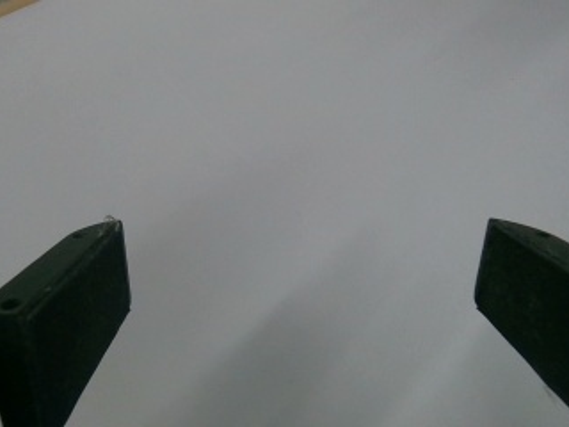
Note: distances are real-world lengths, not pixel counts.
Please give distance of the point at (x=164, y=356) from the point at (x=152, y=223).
65 millimetres.
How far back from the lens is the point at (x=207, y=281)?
163 millimetres.
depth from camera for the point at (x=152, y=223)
182 millimetres.
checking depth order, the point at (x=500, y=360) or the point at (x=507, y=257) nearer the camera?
The point at (x=507, y=257).
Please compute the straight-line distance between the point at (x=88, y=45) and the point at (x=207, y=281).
229 millimetres.
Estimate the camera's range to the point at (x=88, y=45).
282 millimetres.
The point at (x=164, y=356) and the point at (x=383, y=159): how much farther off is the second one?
53 millimetres.
